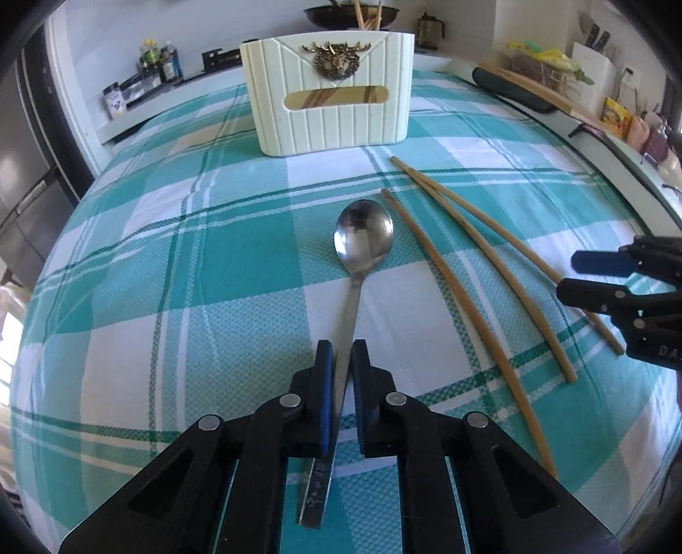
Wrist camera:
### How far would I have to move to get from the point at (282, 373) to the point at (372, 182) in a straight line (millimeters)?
The 3D distance between the point at (282, 373) and the point at (372, 182) comes to 163 millimeters.

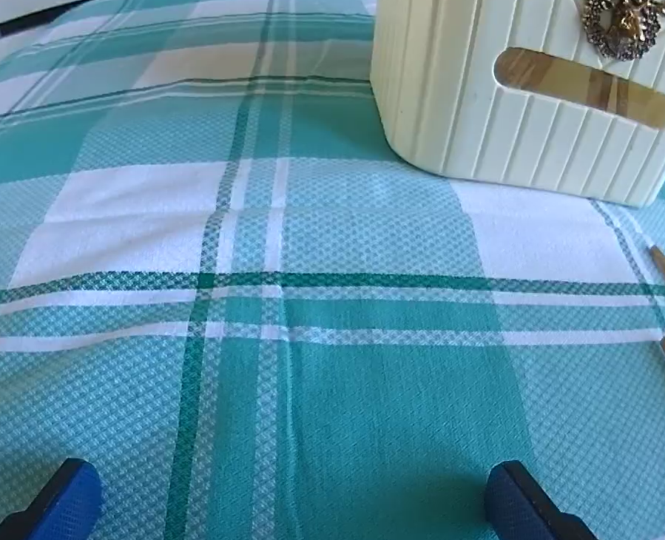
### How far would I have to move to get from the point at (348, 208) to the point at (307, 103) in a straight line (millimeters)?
The 3D distance between the point at (348, 208) and the point at (307, 103) comes to 97 millimeters.

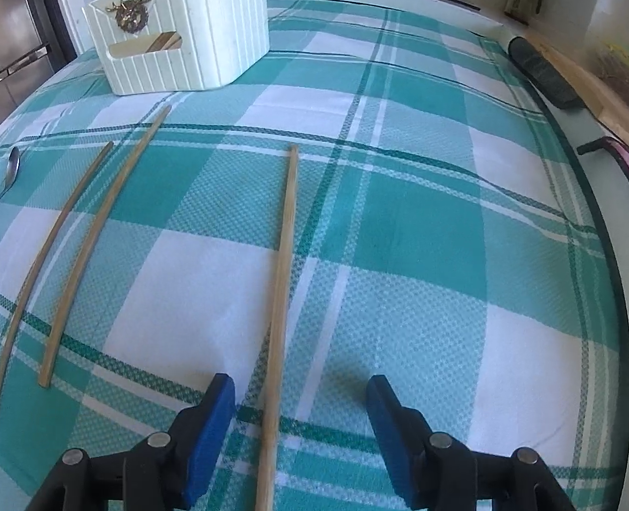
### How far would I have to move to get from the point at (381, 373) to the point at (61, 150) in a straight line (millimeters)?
The 3D distance between the point at (381, 373) and the point at (61, 150) comes to 330 millimeters.

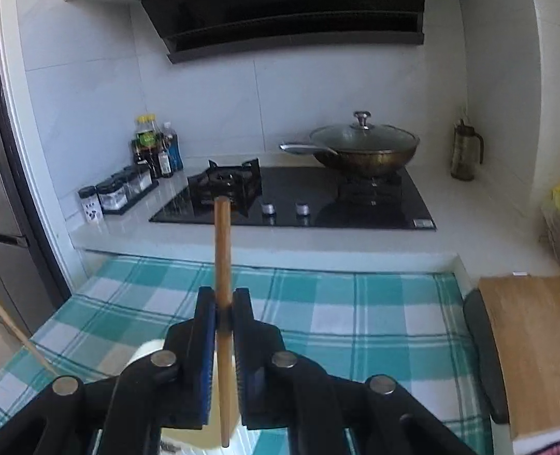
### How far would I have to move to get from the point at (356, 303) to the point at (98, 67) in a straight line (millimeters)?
The 3D distance between the point at (356, 303) and the point at (98, 67) comes to 1060 millimeters.

